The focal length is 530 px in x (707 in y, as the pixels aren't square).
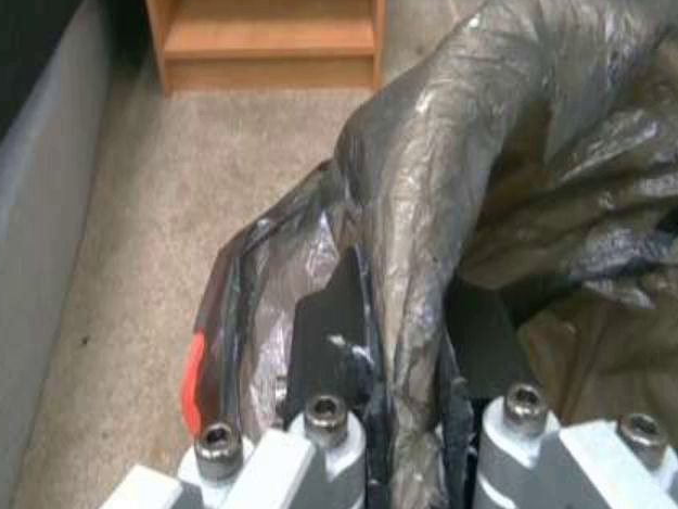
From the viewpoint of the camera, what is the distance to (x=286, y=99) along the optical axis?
3.167 feet

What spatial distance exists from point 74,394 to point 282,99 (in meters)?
0.53

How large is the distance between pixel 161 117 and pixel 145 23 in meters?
0.27

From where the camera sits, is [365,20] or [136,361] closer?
[136,361]

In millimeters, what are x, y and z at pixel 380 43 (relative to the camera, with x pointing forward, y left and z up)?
(945, -71, 275)

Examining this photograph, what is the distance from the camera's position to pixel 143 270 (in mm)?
725

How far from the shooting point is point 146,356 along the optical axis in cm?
64.5

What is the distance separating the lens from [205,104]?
3.117ft

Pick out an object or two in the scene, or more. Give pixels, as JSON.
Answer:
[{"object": "dark plastic liner", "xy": [603, 185]}]

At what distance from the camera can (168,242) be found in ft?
2.48

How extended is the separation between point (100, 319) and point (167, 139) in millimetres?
301

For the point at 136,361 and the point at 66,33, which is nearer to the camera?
the point at 136,361

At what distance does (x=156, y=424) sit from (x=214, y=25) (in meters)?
0.60

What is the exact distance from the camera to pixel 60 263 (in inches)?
26.26

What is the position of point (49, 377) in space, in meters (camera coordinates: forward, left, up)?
(0.622, 0.351, -0.111)

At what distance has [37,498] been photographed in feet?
1.77

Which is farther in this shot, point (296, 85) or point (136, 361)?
point (296, 85)

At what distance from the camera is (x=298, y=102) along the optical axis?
0.96 metres
